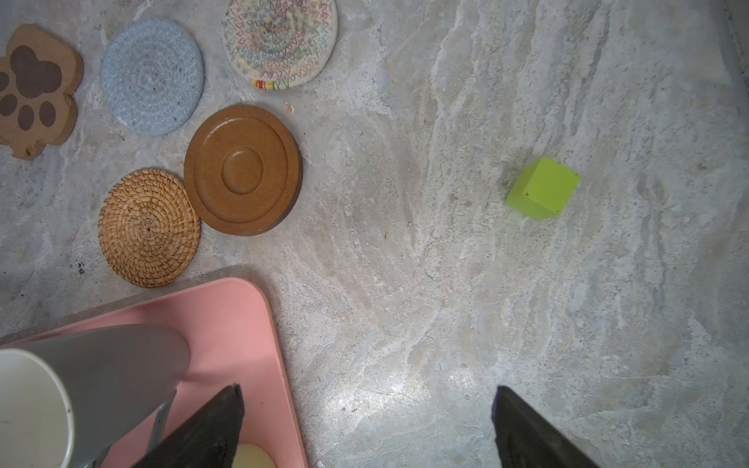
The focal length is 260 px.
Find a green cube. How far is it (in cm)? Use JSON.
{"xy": [542, 190], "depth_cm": 18.5}
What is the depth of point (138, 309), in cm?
25.3
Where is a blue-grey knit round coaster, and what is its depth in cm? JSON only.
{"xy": [152, 65], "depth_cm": 25.6}
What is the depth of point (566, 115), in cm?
21.1
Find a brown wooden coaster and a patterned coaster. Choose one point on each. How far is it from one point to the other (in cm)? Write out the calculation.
Brown wooden coaster: at (243, 161), depth: about 24.0 cm
Patterned coaster: at (279, 34), depth: about 23.6 cm
Gap across the image: about 11.0 cm
Depth gap = 24.0 - 23.6 = 0.4 cm
Distance = sqrt(gap across the image^2 + depth gap^2) = sqrt(11.0^2 + 0.4^2) = 11.0 cm
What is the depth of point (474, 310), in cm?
21.9
